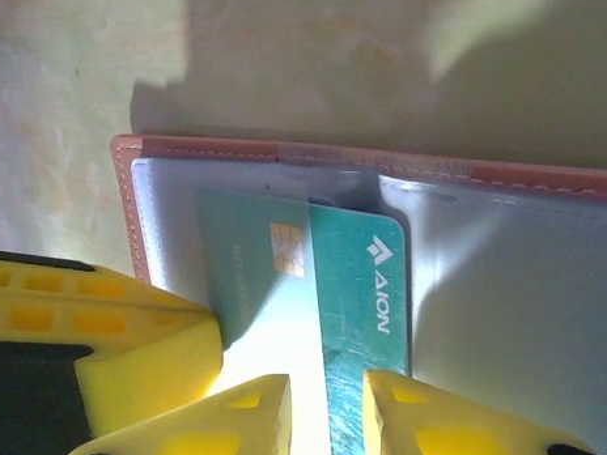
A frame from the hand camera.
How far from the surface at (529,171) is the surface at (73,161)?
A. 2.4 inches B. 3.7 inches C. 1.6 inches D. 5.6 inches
D
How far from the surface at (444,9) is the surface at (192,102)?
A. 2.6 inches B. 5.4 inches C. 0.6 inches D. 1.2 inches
A
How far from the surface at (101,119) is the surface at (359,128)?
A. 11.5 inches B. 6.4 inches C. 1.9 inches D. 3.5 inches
D
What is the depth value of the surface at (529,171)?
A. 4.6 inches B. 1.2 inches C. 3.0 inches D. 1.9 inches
C
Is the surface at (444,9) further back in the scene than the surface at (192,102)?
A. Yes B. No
B
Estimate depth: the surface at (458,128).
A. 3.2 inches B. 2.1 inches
A
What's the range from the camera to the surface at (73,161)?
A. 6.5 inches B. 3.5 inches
A
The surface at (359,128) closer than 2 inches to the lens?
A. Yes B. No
B
